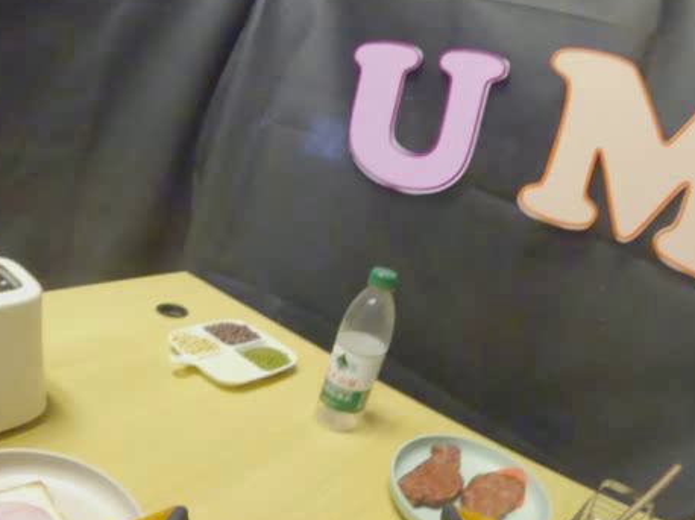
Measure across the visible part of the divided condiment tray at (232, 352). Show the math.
Actual size ≈ 18.2 cm
Edge pixels: (170, 353), (293, 353)
Size in the image = 293 - 170 = 123 px
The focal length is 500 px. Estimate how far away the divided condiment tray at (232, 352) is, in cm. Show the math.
Distance from the camera = focal length · actual size / size in the image = 500 · 18.2 / 123 = 74.0 cm
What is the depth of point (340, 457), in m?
0.563
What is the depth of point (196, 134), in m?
0.974
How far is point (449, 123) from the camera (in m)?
0.714
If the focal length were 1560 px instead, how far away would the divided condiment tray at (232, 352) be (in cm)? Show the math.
Distance from the camera = focal length · actual size / size in the image = 1560 · 18.2 / 123 = 230.8 cm
